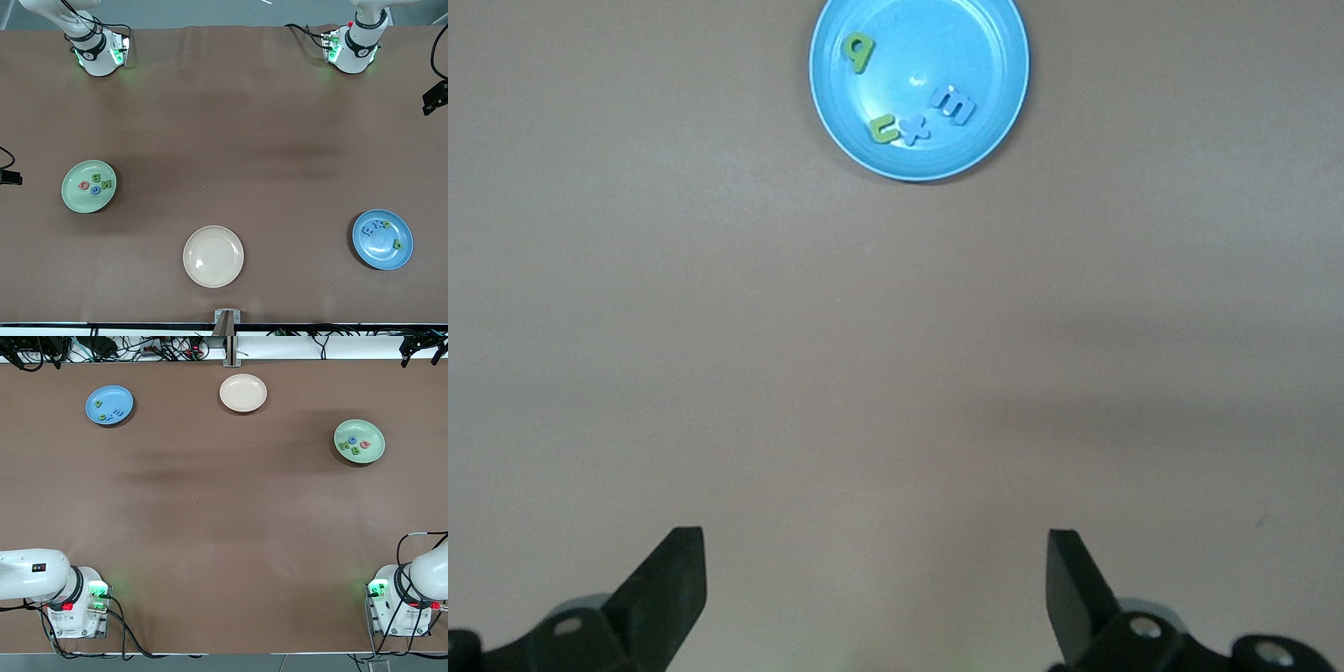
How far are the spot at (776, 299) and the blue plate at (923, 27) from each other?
29.5 cm
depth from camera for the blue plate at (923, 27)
54.1 cm
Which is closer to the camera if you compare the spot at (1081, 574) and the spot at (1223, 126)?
the spot at (1081, 574)
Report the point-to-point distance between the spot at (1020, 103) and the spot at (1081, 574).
48.6 cm
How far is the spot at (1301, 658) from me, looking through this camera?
9.1 cm
